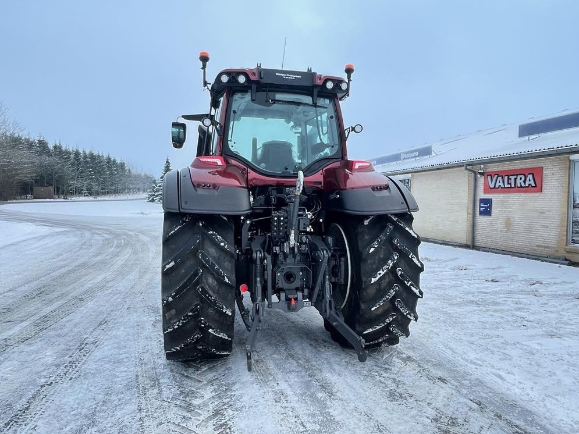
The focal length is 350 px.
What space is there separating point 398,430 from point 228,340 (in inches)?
51.5

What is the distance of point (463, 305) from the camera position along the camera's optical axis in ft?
16.7

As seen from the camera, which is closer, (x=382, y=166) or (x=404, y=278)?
(x=404, y=278)

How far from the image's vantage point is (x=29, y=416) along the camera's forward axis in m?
2.25

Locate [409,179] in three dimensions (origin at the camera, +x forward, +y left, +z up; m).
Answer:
(15.14, -5.13, 1.60)

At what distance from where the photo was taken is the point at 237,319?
4.14 metres

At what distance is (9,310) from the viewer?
4.57 metres

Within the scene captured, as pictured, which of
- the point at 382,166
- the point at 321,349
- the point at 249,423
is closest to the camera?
the point at 249,423

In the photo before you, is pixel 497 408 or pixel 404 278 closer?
pixel 497 408

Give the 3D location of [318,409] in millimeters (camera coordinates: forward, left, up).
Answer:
(2325, -190, -1262)

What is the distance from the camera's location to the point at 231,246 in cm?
276

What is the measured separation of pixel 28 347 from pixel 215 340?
2.06 meters

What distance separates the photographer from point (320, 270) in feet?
9.37

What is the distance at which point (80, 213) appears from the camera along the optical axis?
95.4 feet

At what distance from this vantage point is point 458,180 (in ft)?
40.8

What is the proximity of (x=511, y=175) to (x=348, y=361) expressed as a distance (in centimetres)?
980

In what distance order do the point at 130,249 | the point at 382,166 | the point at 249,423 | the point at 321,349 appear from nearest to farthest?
1. the point at 249,423
2. the point at 321,349
3. the point at 130,249
4. the point at 382,166

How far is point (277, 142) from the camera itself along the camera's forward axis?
137 inches

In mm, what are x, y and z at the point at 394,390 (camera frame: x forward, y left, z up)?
(2590, -767, -1260)

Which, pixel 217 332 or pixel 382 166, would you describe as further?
pixel 382 166

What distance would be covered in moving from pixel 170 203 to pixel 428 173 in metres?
13.1

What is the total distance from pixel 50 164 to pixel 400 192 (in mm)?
71092

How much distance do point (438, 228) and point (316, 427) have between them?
1257 cm
